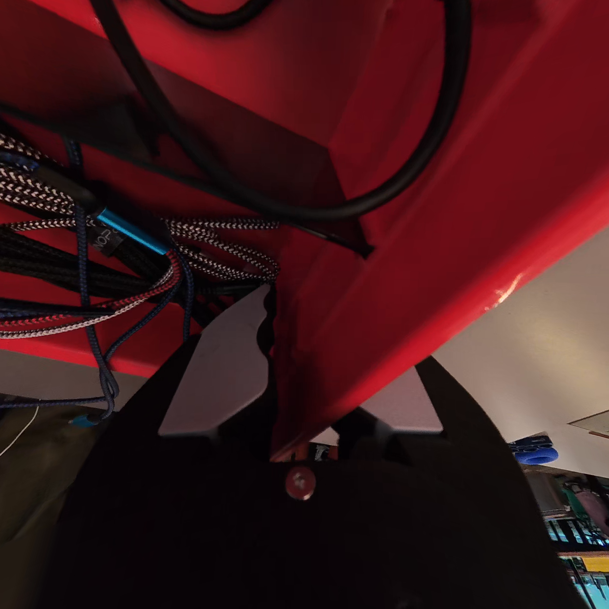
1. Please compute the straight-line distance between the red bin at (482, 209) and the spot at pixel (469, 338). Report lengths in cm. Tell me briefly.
About 20.1 cm.
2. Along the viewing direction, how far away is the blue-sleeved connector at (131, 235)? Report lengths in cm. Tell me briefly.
Roughly 10.2 cm.
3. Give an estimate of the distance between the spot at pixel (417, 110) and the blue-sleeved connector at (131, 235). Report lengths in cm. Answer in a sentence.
I'd say 10.7 cm.
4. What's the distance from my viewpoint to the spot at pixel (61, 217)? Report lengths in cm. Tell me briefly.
11.7 cm, roughly.
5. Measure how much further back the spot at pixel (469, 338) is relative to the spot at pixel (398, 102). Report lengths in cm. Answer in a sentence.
I'd say 13.8 cm.
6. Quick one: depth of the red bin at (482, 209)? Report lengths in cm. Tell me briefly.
4.4 cm, roughly.
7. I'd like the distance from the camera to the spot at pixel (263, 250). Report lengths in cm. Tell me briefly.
Roughly 14.7 cm from the viewpoint.
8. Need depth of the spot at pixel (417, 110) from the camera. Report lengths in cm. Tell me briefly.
Around 6.4 cm.
